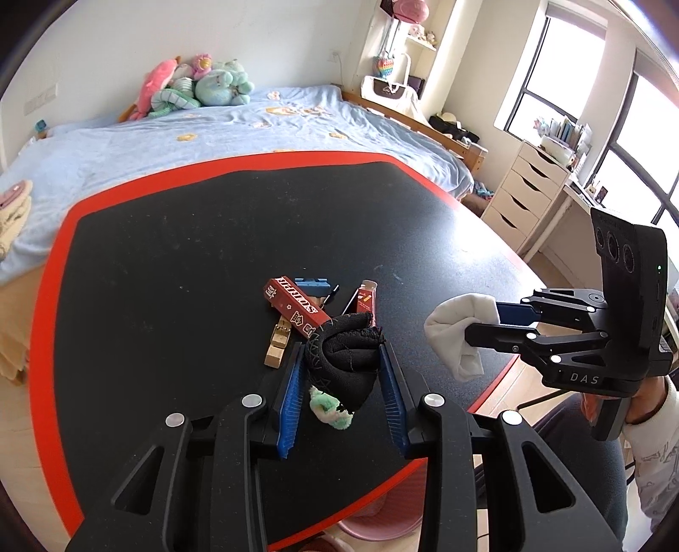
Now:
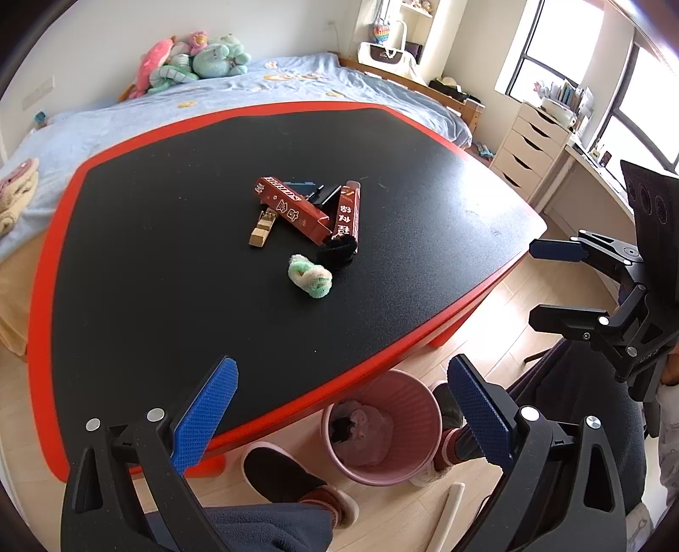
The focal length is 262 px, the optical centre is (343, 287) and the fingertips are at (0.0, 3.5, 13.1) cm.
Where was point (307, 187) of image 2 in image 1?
[322, 289]
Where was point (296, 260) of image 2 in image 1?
[317, 393]
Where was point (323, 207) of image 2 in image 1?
[340, 320]
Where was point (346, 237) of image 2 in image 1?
[368, 368]
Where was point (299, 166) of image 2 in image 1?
[310, 250]
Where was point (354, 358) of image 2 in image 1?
[373, 482]
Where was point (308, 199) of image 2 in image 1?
[324, 307]
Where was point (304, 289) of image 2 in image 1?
[327, 423]
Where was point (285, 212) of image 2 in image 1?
[300, 326]
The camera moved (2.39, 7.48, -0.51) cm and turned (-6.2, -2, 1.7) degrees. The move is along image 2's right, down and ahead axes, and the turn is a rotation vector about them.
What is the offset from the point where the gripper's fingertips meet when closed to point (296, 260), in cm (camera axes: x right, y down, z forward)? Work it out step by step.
Match in image 1: (317, 393)
Lens distortion: small
With the camera's turn undone = (317, 393) rotated by (6.2, 2, -1.7) degrees = (330, 362)
Disparity in y = 362 − 260 = 102 px
Pixels from centre = 362 − 287 = 75 px
Depth = (focal length × move down − pixels from centre × move ahead) / disparity = (262 × 7.48 − 75 × (-0.51)) / 102 = (1959.76 − (-38.25)) / 102 = 1998.01 / 102 = 19.6 cm
Right of the camera = (x − centre x) × depth / focal length = (296 − 343) × 19.6 / 262 = -3.5 cm
Down from the camera = (y − centre y) × depth / focal length = (260 − 287) × 19.6 / 262 = -2.0 cm
From the fingertips = (right, down, depth) − fingertips = (-3.5, -2.0, 19.6) − (0.0, 3.5, 13.1) = (-3.5, -5.5, 6.5) cm
Between the fingers? no
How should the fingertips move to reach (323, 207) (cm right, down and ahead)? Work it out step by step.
Match in image 1: (340, 320)
Lens distortion: small
With the camera's turn undone = (340, 320) rotated by (6.2, 2, -1.7) degrees = (350, 291)
Disparity in y = 291 − 207 = 84 px
Pixels from centre = 291 − 287 = 4 px
Depth = (focal length × move down − pixels from centre × move ahead) / disparity = (262 × 7.48 − 4 × (-0.51)) / 84 = (1959.76 − (-2.04)) / 84 = 1961.8 / 84 = 23.4 cm
Right of the camera ≈ -1.9 cm
Down from the camera ≈ -7.3 cm
From the fingertips = (right, down, depth) − fingertips = (-1.9, -7.3, 23.4) − (0.0, 3.5, 13.1) = (-1.9, -10.8, 10.3) cm
Between the fingers? no
